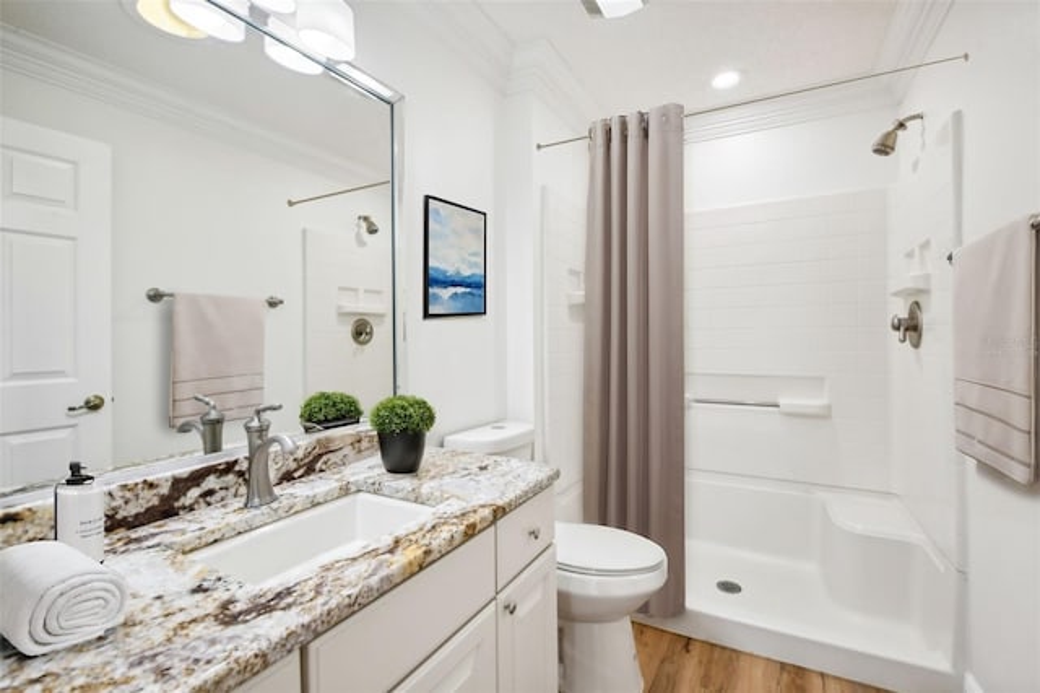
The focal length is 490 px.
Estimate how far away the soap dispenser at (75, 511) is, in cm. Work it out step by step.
Edge pixels: (78, 461), (78, 550)
Actual span ≈ 14.4 cm
Span in pixels = 550 − 461 = 89 px
Distance = focal length × actual span ÷ span in pixels = 490 × 14.4 ÷ 89 = 79.3 cm
